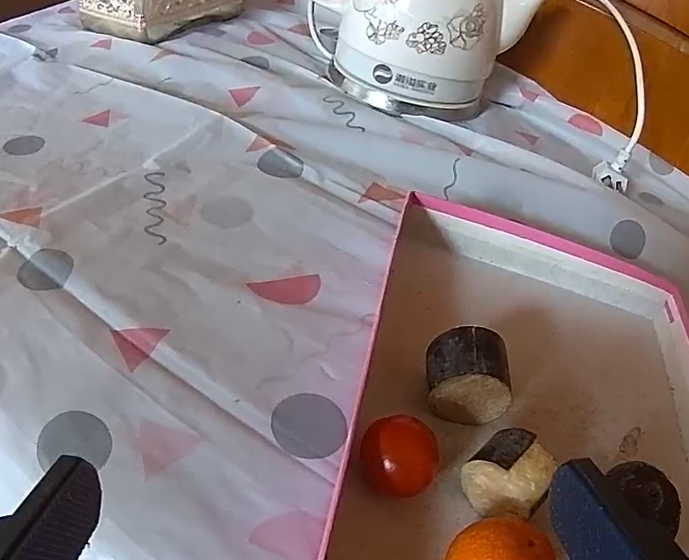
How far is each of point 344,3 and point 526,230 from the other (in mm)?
282

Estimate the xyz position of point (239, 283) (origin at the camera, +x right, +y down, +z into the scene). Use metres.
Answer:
(-0.051, 0.002, 0.260)

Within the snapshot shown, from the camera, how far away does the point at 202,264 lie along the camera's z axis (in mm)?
265

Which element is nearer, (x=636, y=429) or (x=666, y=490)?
(x=666, y=490)

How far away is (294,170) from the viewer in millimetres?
347

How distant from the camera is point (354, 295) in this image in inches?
10.69

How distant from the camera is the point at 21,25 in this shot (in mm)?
498

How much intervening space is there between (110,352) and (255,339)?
6.4cm

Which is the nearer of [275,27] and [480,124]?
[480,124]

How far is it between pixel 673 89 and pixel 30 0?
2.573 feet

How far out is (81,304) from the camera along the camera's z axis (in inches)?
8.88

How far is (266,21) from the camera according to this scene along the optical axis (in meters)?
0.57

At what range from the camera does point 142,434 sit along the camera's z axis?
0.19 m

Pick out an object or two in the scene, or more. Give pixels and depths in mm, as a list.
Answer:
- pink tray (328,531): 146 mm

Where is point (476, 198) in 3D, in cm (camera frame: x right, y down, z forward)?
(9.2, -5.7, 36.8)

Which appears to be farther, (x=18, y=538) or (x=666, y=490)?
(x=666, y=490)

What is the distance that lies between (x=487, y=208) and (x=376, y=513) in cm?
24.4

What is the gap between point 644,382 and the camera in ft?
0.87
